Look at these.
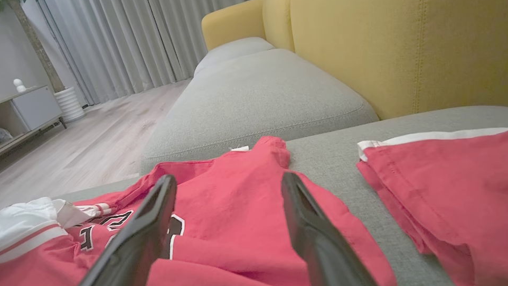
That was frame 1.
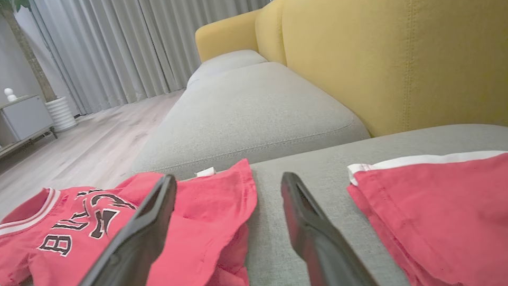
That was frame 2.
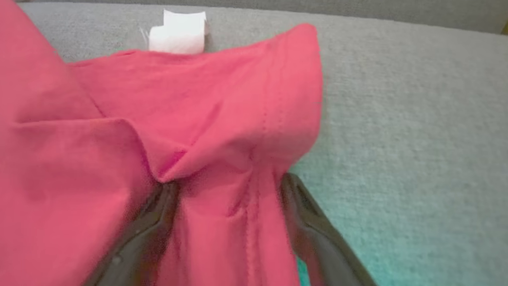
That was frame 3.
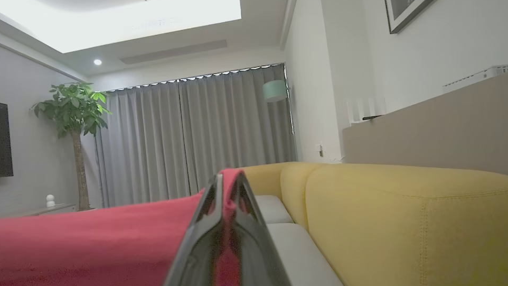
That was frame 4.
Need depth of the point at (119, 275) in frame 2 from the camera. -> 6.1 centimeters
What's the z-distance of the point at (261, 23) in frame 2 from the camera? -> 213.2 centimeters
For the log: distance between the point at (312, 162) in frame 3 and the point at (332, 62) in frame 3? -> 5.5 centimeters
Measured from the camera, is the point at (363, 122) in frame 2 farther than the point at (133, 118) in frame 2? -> No
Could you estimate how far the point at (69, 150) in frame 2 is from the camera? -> 206.7 centimeters
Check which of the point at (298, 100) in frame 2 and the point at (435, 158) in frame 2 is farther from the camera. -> The point at (298, 100) in frame 2
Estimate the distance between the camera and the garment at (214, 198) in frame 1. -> 25.8 centimeters
